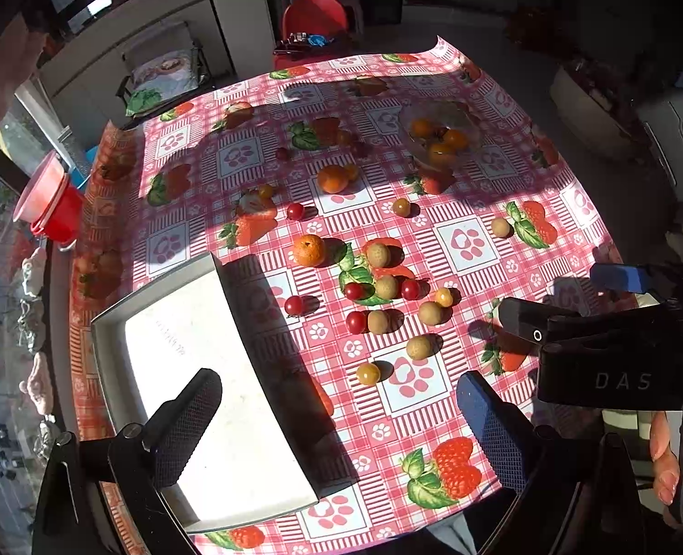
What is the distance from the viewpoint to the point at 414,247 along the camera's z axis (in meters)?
0.33

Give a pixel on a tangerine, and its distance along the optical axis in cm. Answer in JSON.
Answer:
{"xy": [308, 250], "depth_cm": 29.6}

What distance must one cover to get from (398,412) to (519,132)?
1.610ft

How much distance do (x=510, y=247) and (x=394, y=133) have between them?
242mm

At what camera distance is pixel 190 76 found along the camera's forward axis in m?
0.95

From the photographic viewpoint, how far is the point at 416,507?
0.716ft

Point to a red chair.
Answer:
(314, 21)

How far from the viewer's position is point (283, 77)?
0.47 meters

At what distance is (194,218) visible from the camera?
0.35m

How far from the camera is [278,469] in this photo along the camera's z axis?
0.24 metres

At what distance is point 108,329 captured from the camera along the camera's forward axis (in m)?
0.28

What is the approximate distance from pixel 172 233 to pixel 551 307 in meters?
0.42

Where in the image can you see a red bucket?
[56,204]

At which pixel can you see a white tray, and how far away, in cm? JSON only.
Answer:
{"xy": [231, 415], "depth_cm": 25.9}

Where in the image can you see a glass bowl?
(440,130)

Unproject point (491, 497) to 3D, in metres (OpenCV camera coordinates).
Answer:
(0.172, 0.245, 0.212)

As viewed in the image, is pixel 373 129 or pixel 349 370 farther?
pixel 373 129

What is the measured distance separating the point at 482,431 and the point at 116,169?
24.99 inches

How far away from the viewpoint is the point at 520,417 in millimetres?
70

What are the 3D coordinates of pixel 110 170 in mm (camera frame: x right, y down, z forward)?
(-444, -214, 381)

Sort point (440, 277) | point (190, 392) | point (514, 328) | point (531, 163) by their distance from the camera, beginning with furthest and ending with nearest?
point (531, 163) > point (440, 277) > point (514, 328) > point (190, 392)

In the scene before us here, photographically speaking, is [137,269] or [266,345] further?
[137,269]
